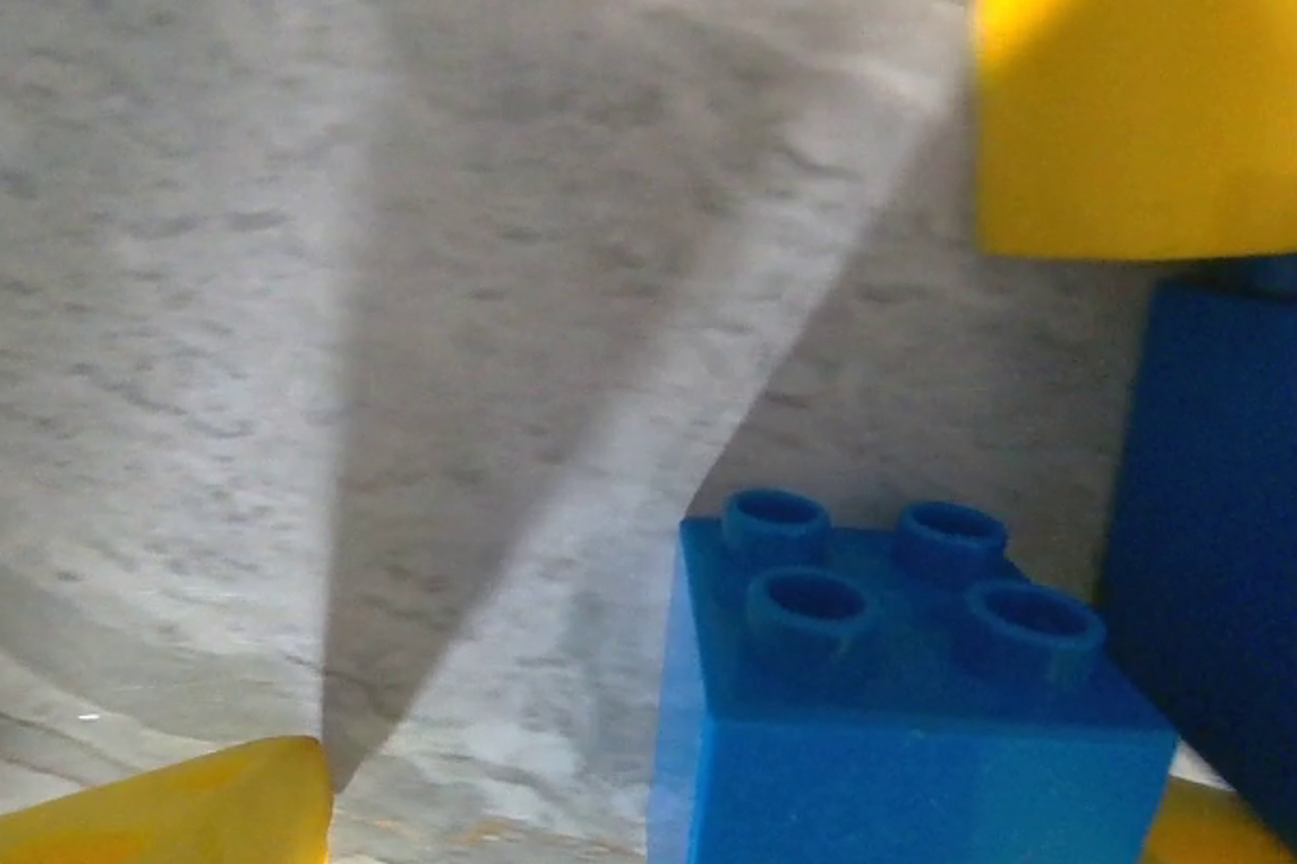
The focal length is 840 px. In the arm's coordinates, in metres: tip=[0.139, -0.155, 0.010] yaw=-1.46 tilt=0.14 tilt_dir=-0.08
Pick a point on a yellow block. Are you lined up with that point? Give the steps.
Yellow block: pixel (1126, 101)
Where the gripper would land: (632, 779)
Offset right in the picture ≈ 0.036 m
Offset up in the picture ≈ 0.068 m
Picture right, in the arm's axes = (cos(yaw), sin(yaw)) = (cos(-1.46), sin(-1.46)) = (0.111, -0.994)
Picture up, in the arm's axes = (-sin(yaw), cos(yaw)) = (0.994, 0.111)
Move = offset right · picture right + offset up · picture up = 0.036 · (0.111, -0.994) + 0.068 · (0.994, 0.111) = (0.072, -0.028) m
New position = tip + move = (0.139, -0.155) + (0.072, -0.028) = (0.211, -0.183) m
Distance to move = √(0.072² + (-0.028)²) = 0.077 m
Lined up (within 0.02 m)? 0.077 ≥ 0.02, so no
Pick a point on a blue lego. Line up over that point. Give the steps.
Blue lego: pixel (890, 777)
Where the gripper would land: (632, 779)
Offset right in the picture ≈ 0.017 m
Offset up in the picture ≈ 0.023 m
Picture right, in the arm's axes = (cos(yaw), sin(yaw)) = (cos(-1.46), sin(-1.46)) = (0.111, -0.994)
Picture up, in the arm's axes = (-sin(yaw), cos(yaw)) = (0.994, 0.111)
Move = offset right · picture right + offset up · picture up = 0.017 · (0.111, -0.994) + 0.023 · (0.994, 0.111) = (0.025, -0.014) m
New position = tip + move = (0.139, -0.155) + (0.025, -0.014) = (0.164, -0.169) m
Distance to move = √(0.025² + (-0.014)²) = 0.029 m
Already lined up (within 0.02 m)? 0.029 ≥ 0.02, so no
